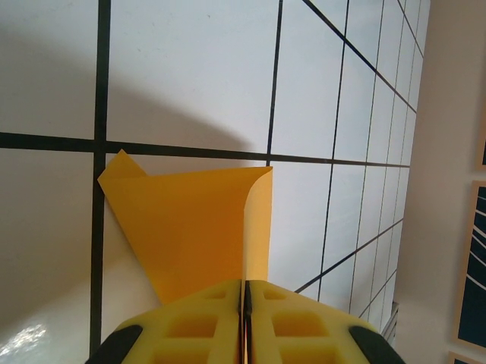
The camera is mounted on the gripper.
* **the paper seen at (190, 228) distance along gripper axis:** 1.7 centimetres
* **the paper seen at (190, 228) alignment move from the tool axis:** left 1.9 centimetres; up 1.3 centimetres
